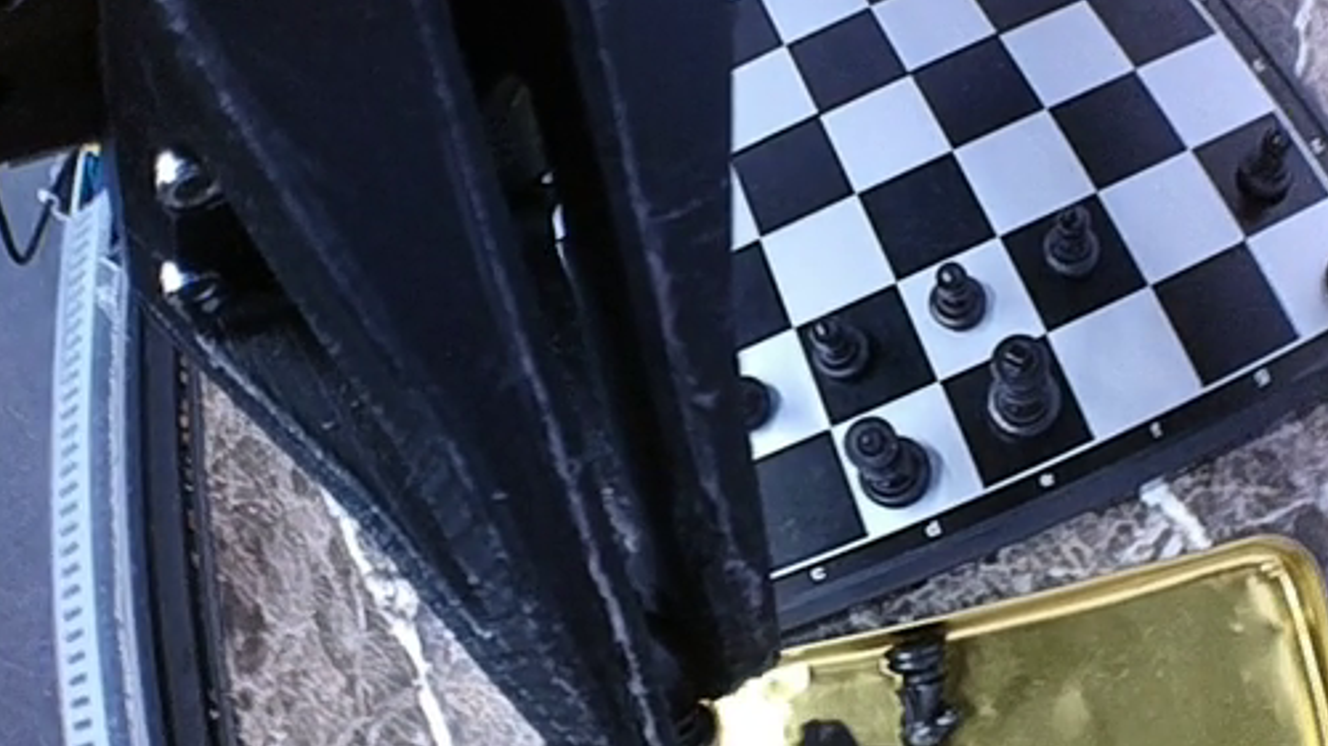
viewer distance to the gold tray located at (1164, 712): 19.4 cm.
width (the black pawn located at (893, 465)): 1.7 cm.
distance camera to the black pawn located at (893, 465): 22.0 cm.
